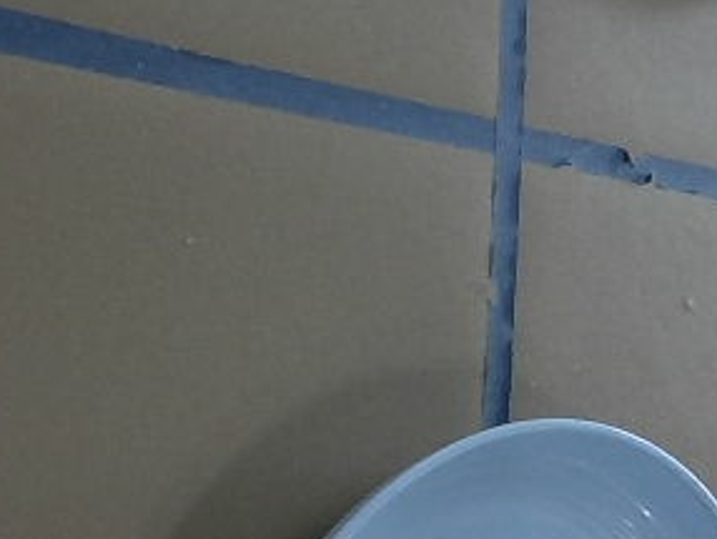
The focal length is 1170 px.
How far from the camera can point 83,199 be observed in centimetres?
25.9

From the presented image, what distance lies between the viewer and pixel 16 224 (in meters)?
0.250

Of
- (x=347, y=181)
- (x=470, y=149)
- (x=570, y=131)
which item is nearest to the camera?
(x=347, y=181)

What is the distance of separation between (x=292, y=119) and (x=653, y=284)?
13.8 centimetres

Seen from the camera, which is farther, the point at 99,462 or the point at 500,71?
the point at 500,71

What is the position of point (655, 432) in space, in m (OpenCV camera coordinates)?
(0.092, 0.051, 0.362)

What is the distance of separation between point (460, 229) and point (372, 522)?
0.294 feet

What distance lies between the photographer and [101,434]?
25.9cm

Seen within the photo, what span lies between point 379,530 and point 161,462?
0.179ft

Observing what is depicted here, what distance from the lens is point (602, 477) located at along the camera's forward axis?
0.325 meters

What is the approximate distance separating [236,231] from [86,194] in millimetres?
38

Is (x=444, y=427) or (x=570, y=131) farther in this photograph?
(x=570, y=131)

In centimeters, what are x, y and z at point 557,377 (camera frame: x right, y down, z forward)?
(5.8, 3.1, 34.0)

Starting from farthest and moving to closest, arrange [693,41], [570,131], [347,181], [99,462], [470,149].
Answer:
1. [693,41]
2. [570,131]
3. [470,149]
4. [347,181]
5. [99,462]

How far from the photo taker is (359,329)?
0.984 feet

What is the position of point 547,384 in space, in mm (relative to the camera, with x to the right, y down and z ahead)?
(55, 33, 337)

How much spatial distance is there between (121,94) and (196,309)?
0.052 metres

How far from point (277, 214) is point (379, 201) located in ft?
0.104

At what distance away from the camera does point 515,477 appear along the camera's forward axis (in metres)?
0.310

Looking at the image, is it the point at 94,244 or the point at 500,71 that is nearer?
the point at 94,244

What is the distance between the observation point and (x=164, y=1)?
27.2 cm

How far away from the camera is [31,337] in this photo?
251 millimetres

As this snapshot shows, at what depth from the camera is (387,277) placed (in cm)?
30.6
